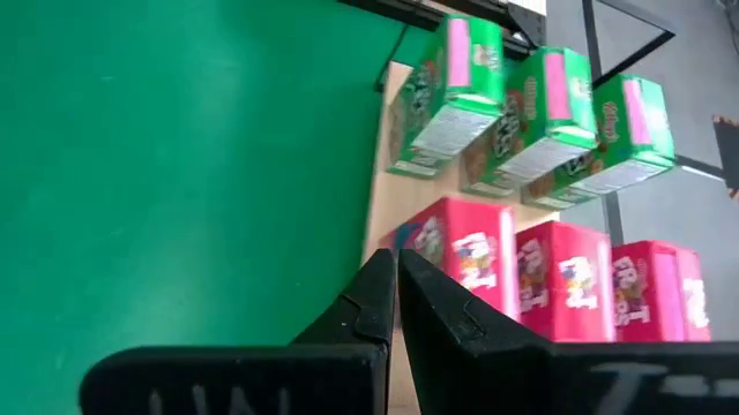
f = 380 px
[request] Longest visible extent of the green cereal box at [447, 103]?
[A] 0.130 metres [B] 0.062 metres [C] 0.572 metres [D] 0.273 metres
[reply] A
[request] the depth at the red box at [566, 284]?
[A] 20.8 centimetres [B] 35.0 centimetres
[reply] A
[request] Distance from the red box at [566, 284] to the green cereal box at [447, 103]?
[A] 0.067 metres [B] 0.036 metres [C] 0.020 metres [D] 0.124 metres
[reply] D
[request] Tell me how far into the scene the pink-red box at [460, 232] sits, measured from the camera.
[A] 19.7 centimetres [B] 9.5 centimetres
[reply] A
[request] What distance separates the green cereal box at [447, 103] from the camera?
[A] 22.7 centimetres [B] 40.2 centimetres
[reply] A
